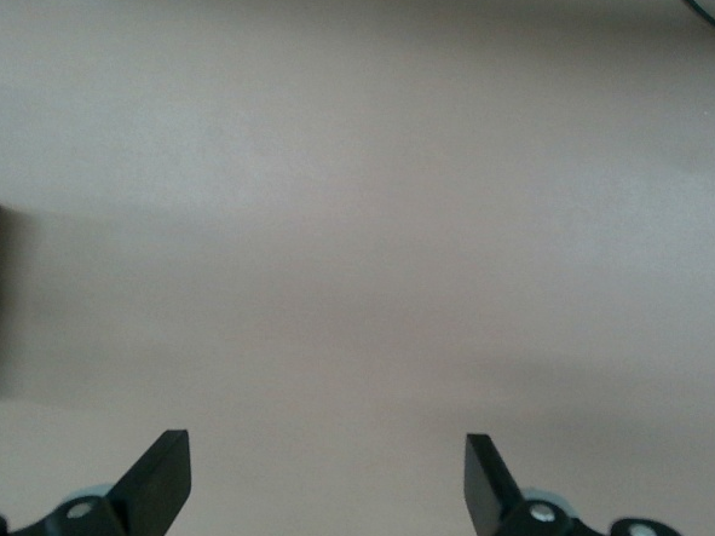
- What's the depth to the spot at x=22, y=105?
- about 0.596 metres
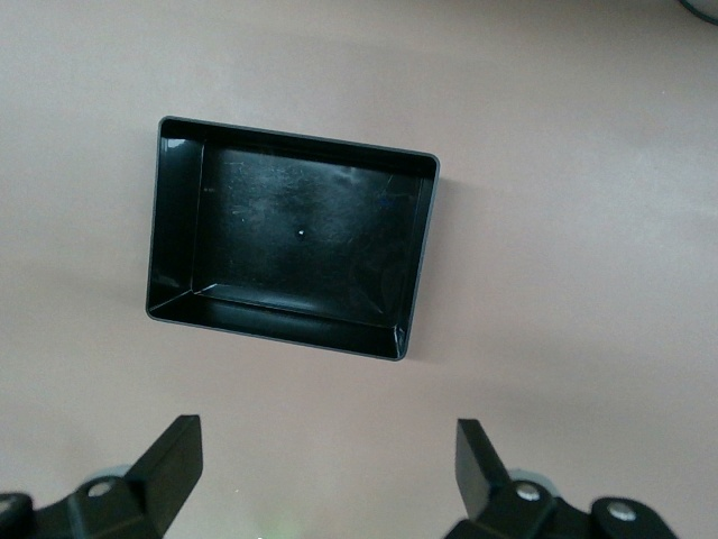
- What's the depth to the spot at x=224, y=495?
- about 0.673 metres
